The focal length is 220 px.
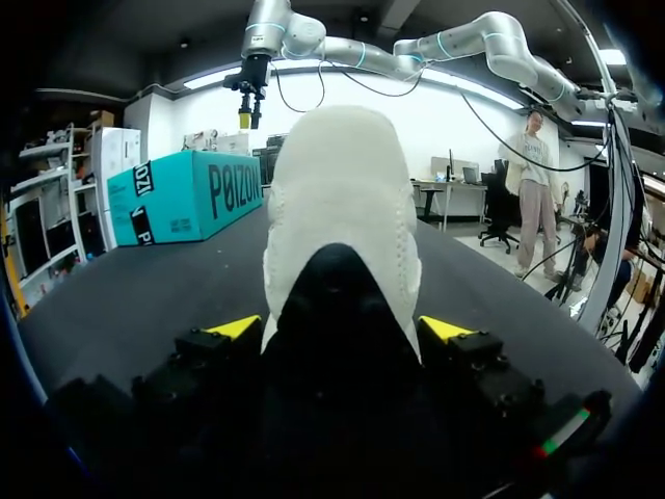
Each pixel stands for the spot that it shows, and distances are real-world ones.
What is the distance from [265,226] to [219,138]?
3.047 metres

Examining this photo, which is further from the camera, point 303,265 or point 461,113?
point 461,113

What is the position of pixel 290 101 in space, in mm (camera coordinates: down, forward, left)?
(-2052, 2601, 658)

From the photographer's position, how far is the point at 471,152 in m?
2.957

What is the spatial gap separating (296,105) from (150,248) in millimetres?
3077

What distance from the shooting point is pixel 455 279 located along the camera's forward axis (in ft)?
0.625

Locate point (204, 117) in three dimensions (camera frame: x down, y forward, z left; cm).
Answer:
(-199.2, 254.7, 207.6)

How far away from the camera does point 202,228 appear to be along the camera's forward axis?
12.64 inches

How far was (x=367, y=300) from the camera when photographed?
68 mm

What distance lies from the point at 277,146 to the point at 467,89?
125.30 inches

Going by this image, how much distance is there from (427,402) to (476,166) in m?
3.979

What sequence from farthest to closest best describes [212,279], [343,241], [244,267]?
[244,267]
[212,279]
[343,241]

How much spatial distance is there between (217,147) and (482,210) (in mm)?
4352

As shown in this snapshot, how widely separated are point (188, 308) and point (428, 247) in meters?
0.283

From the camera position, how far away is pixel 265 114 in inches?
102.91

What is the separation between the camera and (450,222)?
130.42 inches

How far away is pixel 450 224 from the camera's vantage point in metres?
3.250

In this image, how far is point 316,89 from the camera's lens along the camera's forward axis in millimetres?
2569

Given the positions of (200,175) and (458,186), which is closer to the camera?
(200,175)

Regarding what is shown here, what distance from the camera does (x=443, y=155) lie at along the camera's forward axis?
2.975m

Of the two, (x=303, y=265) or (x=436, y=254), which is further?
(x=436, y=254)

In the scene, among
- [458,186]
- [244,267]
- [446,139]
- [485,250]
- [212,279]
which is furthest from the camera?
[446,139]

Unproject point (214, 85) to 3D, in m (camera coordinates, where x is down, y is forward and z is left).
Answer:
(-2.516, 2.369, 1.927)
